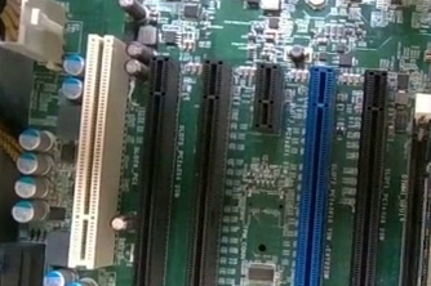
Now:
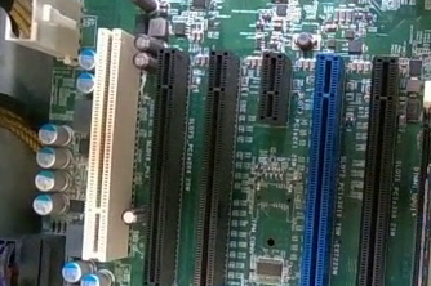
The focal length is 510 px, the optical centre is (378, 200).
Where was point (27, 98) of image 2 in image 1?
[6, 102]
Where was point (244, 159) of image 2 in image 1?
[236, 166]
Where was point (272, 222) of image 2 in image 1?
[264, 228]
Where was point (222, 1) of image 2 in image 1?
[214, 12]
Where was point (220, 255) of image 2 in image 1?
[211, 261]
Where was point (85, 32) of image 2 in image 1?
[69, 38]
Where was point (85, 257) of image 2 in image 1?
[72, 264]
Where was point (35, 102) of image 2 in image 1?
[14, 106]
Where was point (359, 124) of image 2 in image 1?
[349, 133]
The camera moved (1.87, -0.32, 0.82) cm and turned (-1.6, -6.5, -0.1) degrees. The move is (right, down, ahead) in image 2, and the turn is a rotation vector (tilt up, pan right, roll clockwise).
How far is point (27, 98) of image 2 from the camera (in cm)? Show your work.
In image 1: (6, 102)
Lens distortion: too large to triangulate
Depth ≈ 20.1 cm
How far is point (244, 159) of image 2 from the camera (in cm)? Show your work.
In image 1: (236, 166)
Lens distortion: small
Corrected for the turn = (236, 166) rotated by (1.6, 6.5, 0.1) degrees = (297, 152)
Shift in x = 297 - 244 = 53 px
Pixels from centre = 297 - 378 = -81 px
Depth = (focal length · move right - pixels from centre · move ahead) / shift = (510 · 1.87 - (-81) · 0.82) / 53 = (953.7 - (-66.42)) / 53 = 1020.12 / 53 = 19.2 cm
